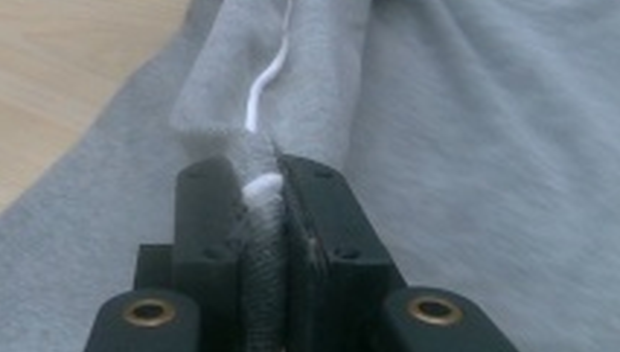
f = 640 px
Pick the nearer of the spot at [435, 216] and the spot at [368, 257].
the spot at [368, 257]

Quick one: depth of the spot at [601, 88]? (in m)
approximately 0.291 meters

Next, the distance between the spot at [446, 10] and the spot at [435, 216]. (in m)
approximately 0.143 meters

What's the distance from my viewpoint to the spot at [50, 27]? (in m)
approximately 0.356 meters

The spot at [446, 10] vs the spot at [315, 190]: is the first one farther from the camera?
yes

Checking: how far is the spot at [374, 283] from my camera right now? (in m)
approximately 0.079 meters

